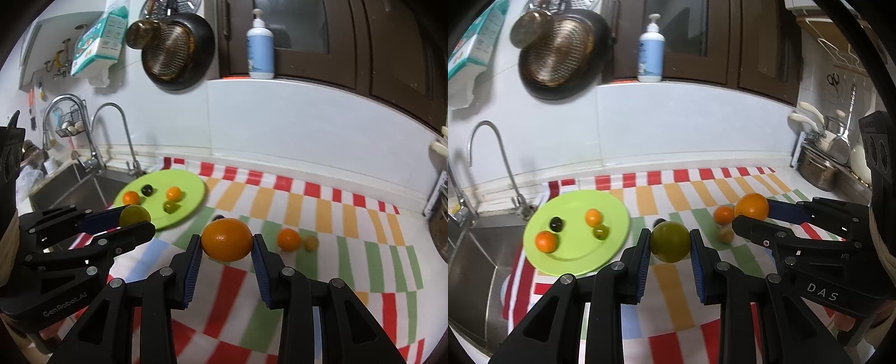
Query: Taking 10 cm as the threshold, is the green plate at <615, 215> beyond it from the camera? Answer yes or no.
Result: Yes.
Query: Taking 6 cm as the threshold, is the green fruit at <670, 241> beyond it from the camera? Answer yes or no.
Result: Yes.
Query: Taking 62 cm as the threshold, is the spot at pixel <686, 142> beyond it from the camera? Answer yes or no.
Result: No.
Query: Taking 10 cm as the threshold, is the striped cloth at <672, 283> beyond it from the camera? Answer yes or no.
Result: Yes.
